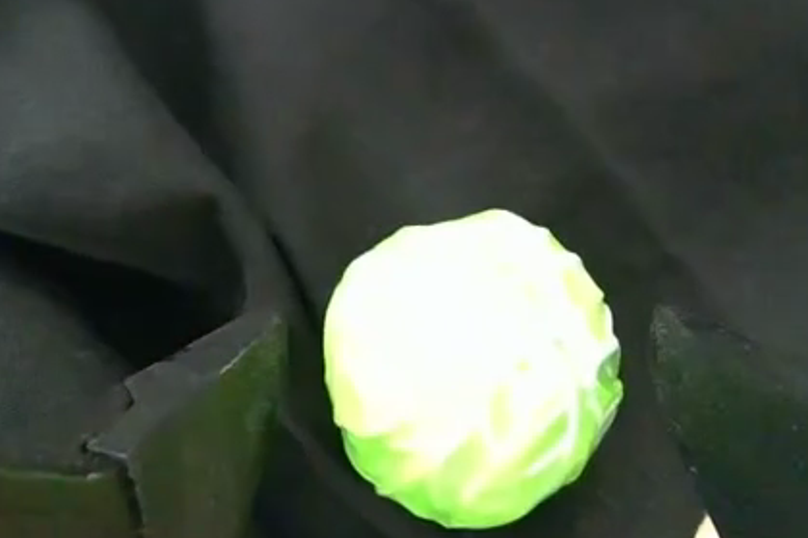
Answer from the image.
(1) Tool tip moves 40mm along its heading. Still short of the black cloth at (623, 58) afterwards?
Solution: no
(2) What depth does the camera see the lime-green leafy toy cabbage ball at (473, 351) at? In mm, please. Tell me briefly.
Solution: Close to 88mm.
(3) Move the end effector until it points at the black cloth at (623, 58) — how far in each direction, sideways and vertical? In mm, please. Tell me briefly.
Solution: Move the gripper 26mm to the right and 46mm up.
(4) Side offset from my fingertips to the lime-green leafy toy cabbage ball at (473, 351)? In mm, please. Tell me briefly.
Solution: From here, 3mm to the left.
